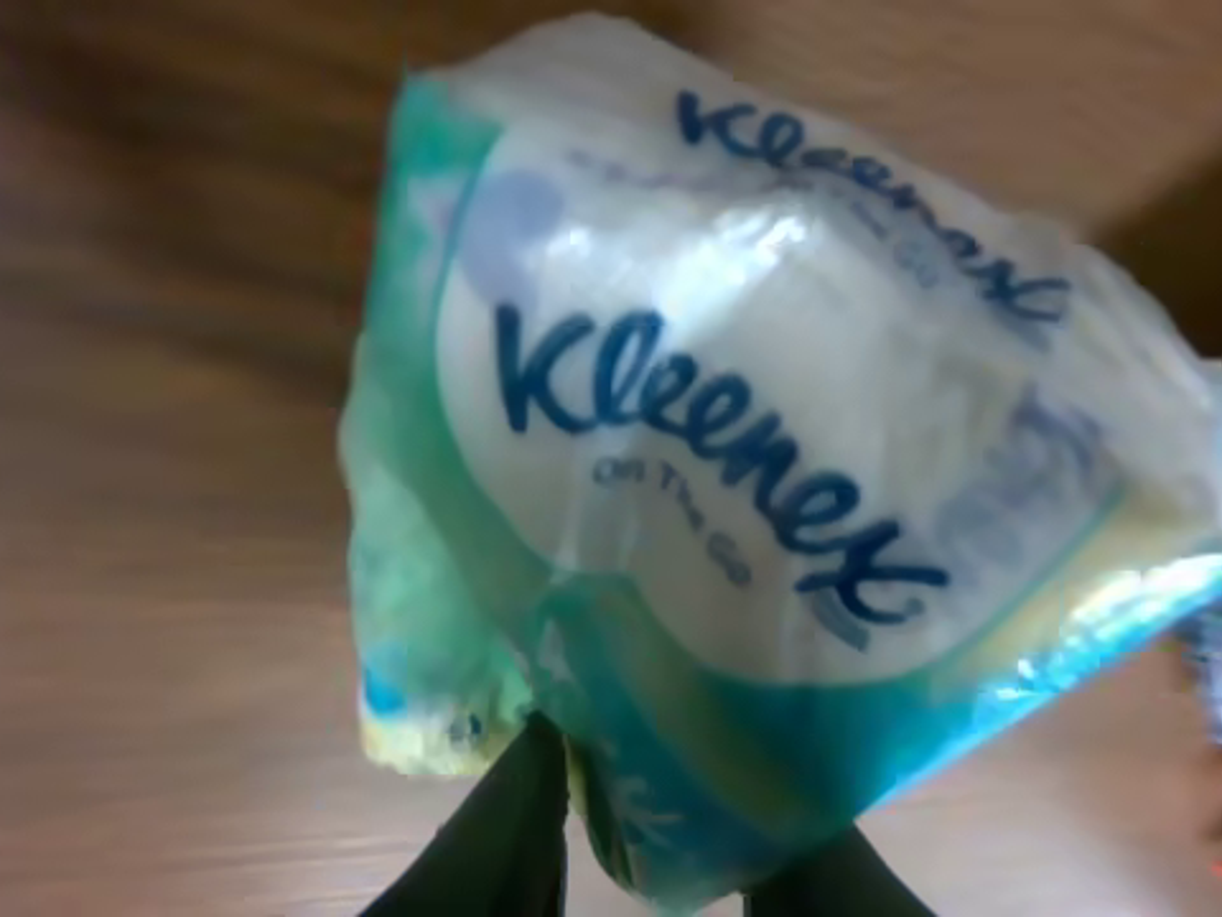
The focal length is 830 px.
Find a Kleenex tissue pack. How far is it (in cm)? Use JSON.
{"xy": [790, 434], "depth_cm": 6.5}
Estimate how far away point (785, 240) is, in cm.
6.7
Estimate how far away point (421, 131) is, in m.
0.068
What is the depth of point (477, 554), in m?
0.075
